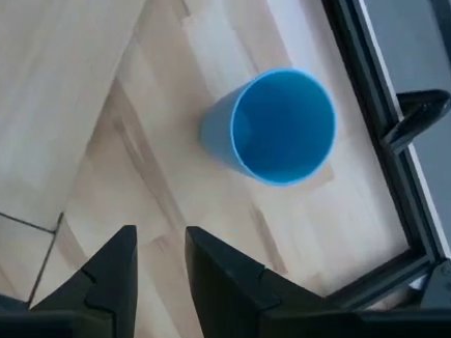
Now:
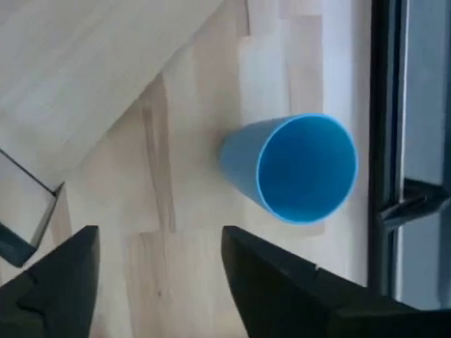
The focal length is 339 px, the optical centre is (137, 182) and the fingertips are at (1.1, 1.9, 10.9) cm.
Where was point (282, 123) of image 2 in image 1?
[242, 91]
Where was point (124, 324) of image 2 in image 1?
[167, 324]
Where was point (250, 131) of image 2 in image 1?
[221, 105]
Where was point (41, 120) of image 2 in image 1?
[19, 165]
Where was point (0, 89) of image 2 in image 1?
out of view
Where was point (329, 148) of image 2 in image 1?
[300, 98]
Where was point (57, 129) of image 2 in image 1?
[36, 168]
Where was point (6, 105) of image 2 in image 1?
out of view
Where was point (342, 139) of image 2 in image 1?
[309, 86]
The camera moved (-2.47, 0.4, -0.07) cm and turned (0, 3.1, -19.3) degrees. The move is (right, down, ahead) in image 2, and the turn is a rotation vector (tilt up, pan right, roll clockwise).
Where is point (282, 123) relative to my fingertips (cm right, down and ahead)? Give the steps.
Match in image 1: (242, 91)
Lens distortion: small
Without the rotation = (242, 91) rotated by (0, -3.1, 19.3) degrees = (246, 129)
Parallax in x = 246 - 282 = -36 px
Pixels from centre = 246 - 137 = 109 px
Depth = (focal length * move right - pixels from centre * move ahead) / parallax = (339 * (-2.47) - 109 * (-0.07)) / (-36) = (-837.33 - (-7.63)) / (-36) = -829.7 / (-36) = 23.0 cm
Right of the camera = (x - centre x) * depth / focal length = (282 - 137) * 23.0 / 339 = 9.8 cm
Down from the camera = (y - centre y) * depth / focal length = (123 - 182) * 23.0 / 339 = -4.0 cm
From the fingertips = (right, down, depth) - fingertips = (9.8, -4.0, 23.0) - (1.1, 1.9, 10.9) = (8.7, -5.9, 12.1) cm
If I closed now, would that point be between the fingertips? no
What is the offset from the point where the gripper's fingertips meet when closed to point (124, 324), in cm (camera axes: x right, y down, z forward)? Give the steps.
Match in image 1: (167, 324)
Lens distortion: small
Without the rotation = (167, 324) rotated by (0, -3.1, 19.3) degrees = (100, 323)
Parallax in x = 100 - 124 = -24 px
Pixels from centre = 100 - 137 = -37 px
Depth = (focal length * move right - pixels from centre * move ahead) / parallax = (339 * (-2.47) - (-37) * (-0.07)) / (-24) = (-837.33 - 2.59) / (-24) = -839.92 / (-24) = 35.0 cm
Right of the camera = (x - centre x) * depth / focal length = (124 - 137) * 35.0 / 339 = -1.3 cm
Down from the camera = (y - centre y) * depth / focal length = (324 - 182) * 35.0 / 339 = 14.7 cm
From the fingertips = (right, down, depth) - fingertips = (-1.3, 14.7, 35.0) - (1.1, 1.9, 10.9) = (-2.4, 12.8, 24.1) cm
If I closed now, would that point be between the fingertips? no
